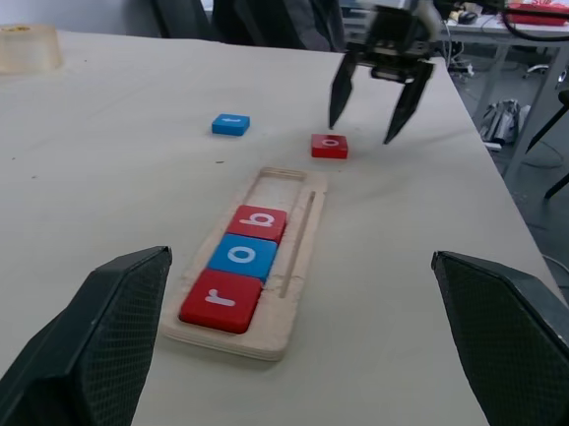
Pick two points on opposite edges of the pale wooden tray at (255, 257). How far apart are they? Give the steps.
Real size ≈ 5.7 cm
Opposite edges: (203, 245), (305, 270)
Apparent size = √((305 − 203)² + (270 − 245)²) = 105 px
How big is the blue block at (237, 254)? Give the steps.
Real size ≈ 2.9 cm
Opposite edges: (217, 249), (270, 262)
Apparent size = √((270 − 217)² + (262 − 249)²) = 55 px
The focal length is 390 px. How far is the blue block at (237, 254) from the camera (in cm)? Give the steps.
Distance from the camera = focal length × real size ÷ apparent size = 390 × 2.9 ÷ 55 = 20.6 cm
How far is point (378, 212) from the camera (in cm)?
25.8
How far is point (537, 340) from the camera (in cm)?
6.4
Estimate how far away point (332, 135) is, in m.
0.35
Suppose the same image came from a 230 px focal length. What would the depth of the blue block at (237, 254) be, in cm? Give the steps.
Distance from the camera = focal length × real size ÷ apparent size = 230 × 2.9 ÷ 55 = 12.1 cm
